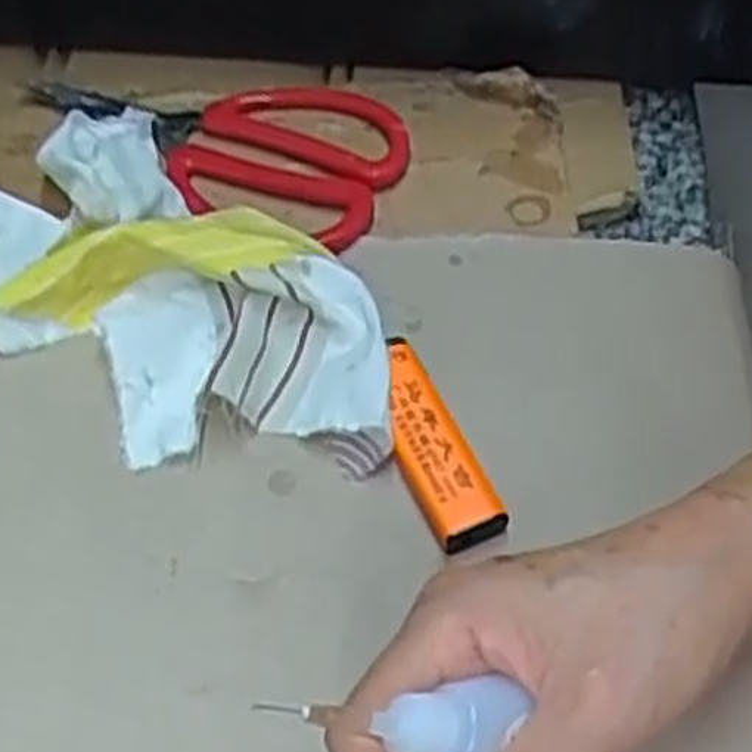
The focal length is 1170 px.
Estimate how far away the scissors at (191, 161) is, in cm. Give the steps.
Edges: (31, 86), (390, 188)
True size across the line of sight ≈ 15.0 cm
Size in pixels = √((390 - 31)² + (188 - 86)²) = 373 px
Distance from the camera = focal length · true size / size in pixels = 1170 · 15.0 / 373 = 47.1 cm
